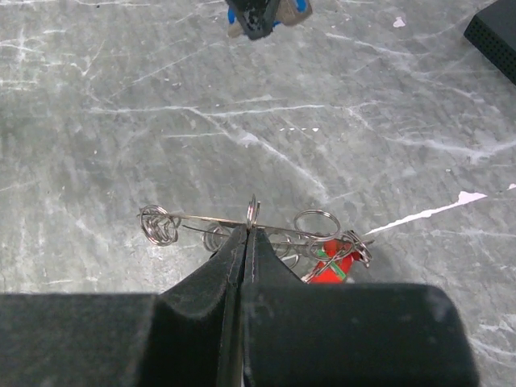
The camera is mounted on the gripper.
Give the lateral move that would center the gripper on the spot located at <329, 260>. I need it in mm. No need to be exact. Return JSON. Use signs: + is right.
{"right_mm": 57}
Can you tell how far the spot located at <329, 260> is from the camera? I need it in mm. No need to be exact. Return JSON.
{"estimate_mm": 275}
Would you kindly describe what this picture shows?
A dark gripper points down at a grey marbled surface, where a wire whisk-like object lies near a red and green item, with other dark objects at the top edge.
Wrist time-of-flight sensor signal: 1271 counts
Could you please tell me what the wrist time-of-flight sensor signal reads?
The wrist time-of-flight sensor signal reads 1271 counts.
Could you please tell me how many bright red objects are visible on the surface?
There is one bright red object visible.
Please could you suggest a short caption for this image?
Gripper above a wire utensil on grey marble
